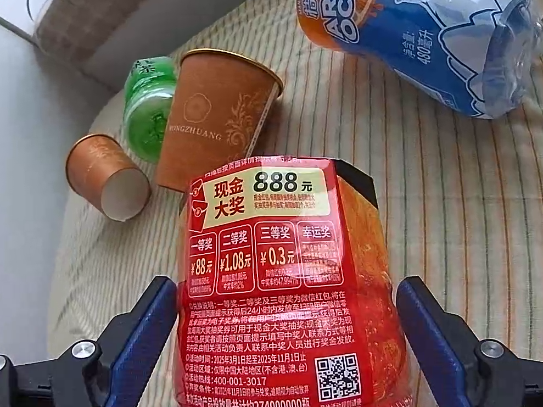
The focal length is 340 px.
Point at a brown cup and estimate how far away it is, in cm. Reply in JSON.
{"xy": [219, 119], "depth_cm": 18.2}
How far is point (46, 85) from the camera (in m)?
0.50
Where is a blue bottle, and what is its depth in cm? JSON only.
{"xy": [425, 34], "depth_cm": 11.0}
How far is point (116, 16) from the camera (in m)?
0.45
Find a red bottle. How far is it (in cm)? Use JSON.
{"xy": [287, 297], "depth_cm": 8.8}
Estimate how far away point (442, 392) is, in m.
0.07
